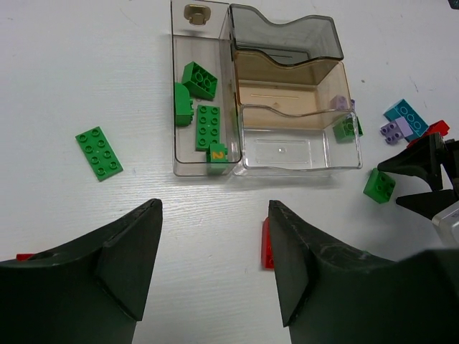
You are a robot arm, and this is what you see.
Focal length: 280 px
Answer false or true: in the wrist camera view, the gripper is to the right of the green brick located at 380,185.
False
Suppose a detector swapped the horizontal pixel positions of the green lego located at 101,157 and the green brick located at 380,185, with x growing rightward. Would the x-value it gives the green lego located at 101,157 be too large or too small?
Too large
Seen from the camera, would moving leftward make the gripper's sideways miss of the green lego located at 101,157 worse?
No
